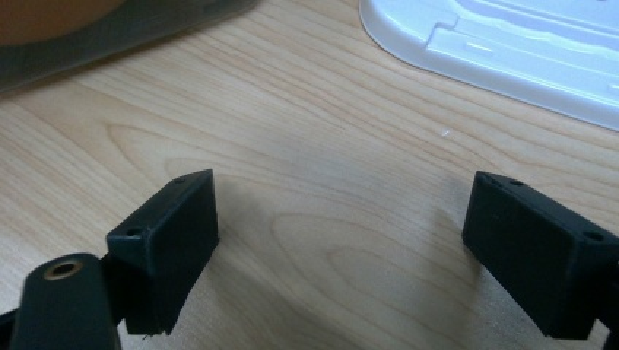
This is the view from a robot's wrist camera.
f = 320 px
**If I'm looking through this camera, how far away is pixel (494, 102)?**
12.6 centimeters

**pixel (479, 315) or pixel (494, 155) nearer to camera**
pixel (479, 315)

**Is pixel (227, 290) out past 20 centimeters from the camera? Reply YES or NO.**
NO

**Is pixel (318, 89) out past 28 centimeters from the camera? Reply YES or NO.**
NO

